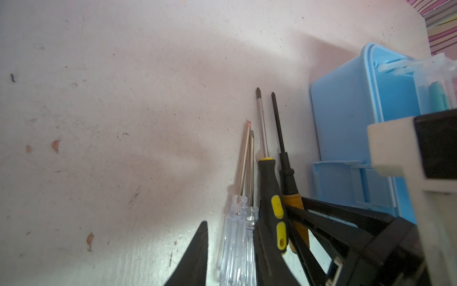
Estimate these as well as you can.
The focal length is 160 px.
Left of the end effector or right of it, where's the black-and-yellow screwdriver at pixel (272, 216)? right
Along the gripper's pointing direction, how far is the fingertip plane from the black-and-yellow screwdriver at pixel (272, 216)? 4.1 centimetres
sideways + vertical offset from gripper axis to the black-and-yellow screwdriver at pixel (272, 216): 4.0 centimetres right, then 3.6 centimetres down
